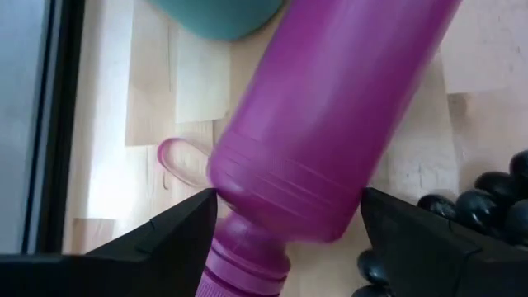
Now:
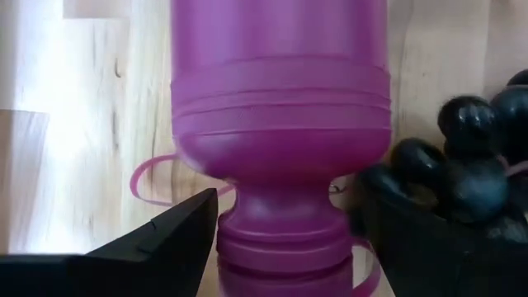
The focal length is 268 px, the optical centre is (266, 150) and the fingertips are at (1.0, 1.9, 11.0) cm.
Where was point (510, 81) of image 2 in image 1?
[475, 184]
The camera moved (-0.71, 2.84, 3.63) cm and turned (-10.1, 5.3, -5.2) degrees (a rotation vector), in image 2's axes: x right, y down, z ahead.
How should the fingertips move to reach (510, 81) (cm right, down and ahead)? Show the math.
Match in image 1: (475, 184)
Lens distortion: small
Corrected for the turn = (475, 184) rotated by (10.1, -5.3, 5.2) degrees = (434, 152)
Disparity in x = 434 - 510 = -76 px
Pixels from centre = 434 - 266 = 168 px
Depth = (focal length * move right - pixels from centre * move ahead) / disparity = (268 * (-0.71) - 168 * 3.63) / (-76) = (-190.28 - 609.84) / (-76) = -800.12 / (-76) = 10.5 cm
Right of the camera: about 9.7 cm
Down from the camera: about -2.8 cm
From the fingertips = (right, down, depth) - fingertips = (9.7, -2.8, 10.5) - (1.0, 1.9, 11.0) = (8.7, -4.7, -0.5) cm
Between the fingers? no
